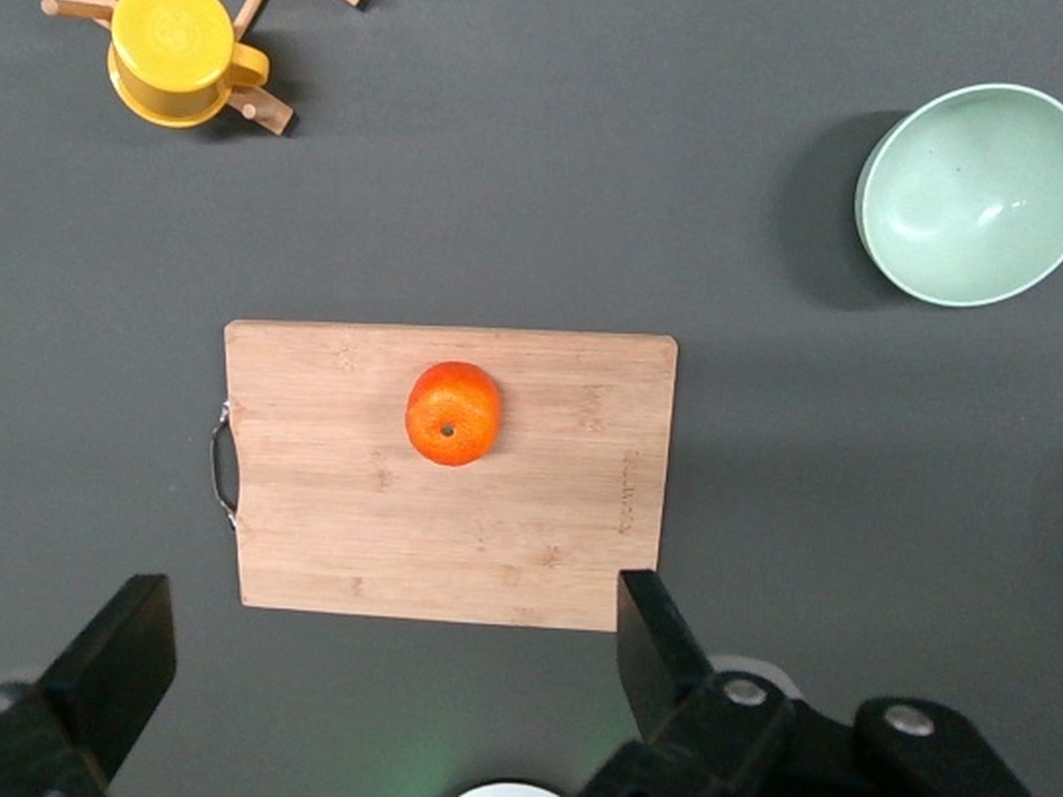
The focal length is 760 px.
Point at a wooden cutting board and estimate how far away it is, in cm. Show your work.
Location: (450, 542)
Endpoints: (241, 467), (663, 484)
Apparent size = sqrt((663 - 241)^2 + (484 - 467)^2) = 422 px
Physical size: about 32.1 cm
Depth = focal length * physical size / apparent size = 760 * 32.1 / 422 = 57.8 cm
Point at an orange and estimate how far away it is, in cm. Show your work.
Location: (454, 413)
Endpoints: (454, 362), (454, 466)
Apparent size = 466 - 362 = 104 px
Physical size: about 7.1 cm
Depth = focal length * physical size / apparent size = 760 * 7.1 / 104 = 51.9 cm
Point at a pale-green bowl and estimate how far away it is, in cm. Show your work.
Location: (967, 195)
Endpoints: (961, 89), (961, 307)
Apparent size = 307 - 89 = 218 px
Physical size: about 13.5 cm
Depth = focal length * physical size / apparent size = 760 * 13.5 / 218 = 47.1 cm
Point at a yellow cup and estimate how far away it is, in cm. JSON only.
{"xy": [173, 48], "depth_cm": 43.2}
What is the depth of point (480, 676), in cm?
63.1
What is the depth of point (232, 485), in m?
0.606
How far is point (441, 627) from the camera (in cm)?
62.3
